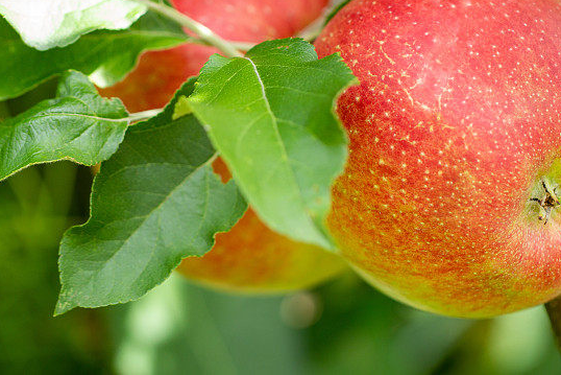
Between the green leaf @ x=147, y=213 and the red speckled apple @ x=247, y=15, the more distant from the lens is the red speckled apple.
